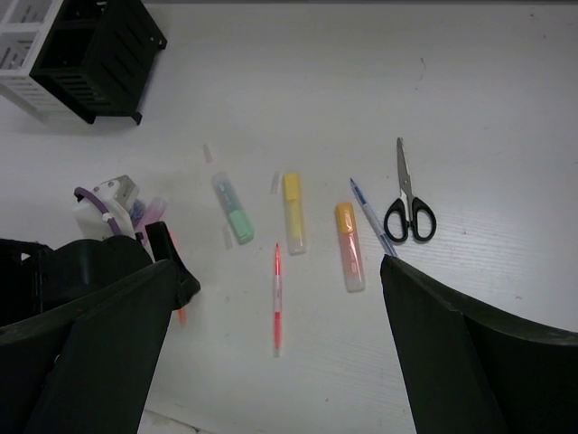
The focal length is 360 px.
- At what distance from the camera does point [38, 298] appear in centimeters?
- 26.0 cm
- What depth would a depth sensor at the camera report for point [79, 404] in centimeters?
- 8.2 cm
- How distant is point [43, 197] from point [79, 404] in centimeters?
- 65.5 cm
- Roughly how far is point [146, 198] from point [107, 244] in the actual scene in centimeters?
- 31.4 cm
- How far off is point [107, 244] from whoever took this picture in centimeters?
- 27.0 cm
